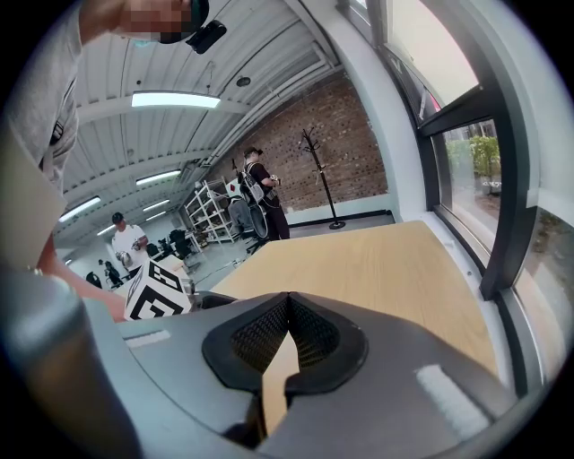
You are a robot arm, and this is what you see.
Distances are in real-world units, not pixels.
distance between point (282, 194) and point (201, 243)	4.09 m
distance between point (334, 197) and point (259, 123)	2.30 m
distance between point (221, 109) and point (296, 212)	2.57 m
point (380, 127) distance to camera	0.92 m
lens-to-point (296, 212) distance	3.08 m
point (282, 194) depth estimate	3.09 m
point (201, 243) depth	4.93 m
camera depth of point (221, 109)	1.84 m
